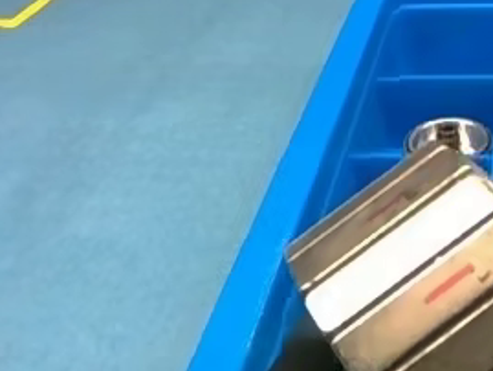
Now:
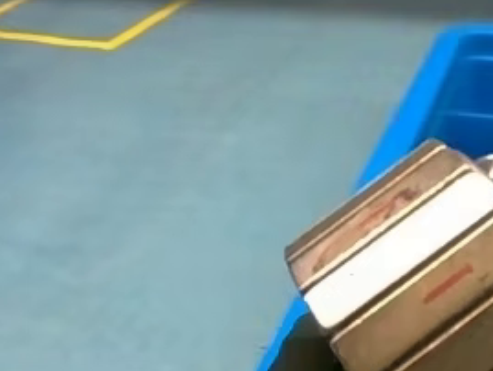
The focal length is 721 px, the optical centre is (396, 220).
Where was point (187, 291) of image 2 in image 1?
[106, 309]
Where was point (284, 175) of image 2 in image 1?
[209, 159]
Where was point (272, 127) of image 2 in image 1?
[194, 103]
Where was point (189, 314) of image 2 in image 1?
[109, 337]
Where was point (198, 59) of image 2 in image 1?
[111, 30]
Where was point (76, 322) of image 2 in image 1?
out of view
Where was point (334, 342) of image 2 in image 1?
on the gripper
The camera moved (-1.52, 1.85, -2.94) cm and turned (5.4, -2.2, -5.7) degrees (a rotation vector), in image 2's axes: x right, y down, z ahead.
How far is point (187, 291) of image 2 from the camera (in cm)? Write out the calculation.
Match in image 1: (106, 309)
Lens distortion: small
Without the rotation = (106, 309) rotated by (-5.4, 2.2, 5.7) degrees = (123, 349)
Parallax in x = 123 - 187 = -64 px
Pixels from centre = 123 - 396 = -273 px
Depth = (focal length × move right - pixels from centre × move ahead) / parallax = (721 × (-1.52) - (-273) × (-2.94)) / (-64) = (-1095.92 - 802.62) / (-64) = -1898.54 / (-64) = 29.7 cm
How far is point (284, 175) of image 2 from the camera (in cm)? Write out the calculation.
Match in image 1: (209, 159)
Lens distortion: small
Without the rotation = (209, 159) rotated by (-5.4, 2.2, 5.7) degrees = (243, 211)
Parallax in x = 243 - 284 = -41 px
Pixels from centre = 243 - 396 = -153 px
Depth = (focal length × move right - pixels from centre × move ahead) / parallax = (721 × (-1.52) - (-153) × (-2.94)) / (-41) = (-1095.92 - 449.82) / (-41) = -1545.74 / (-41) = 37.7 cm
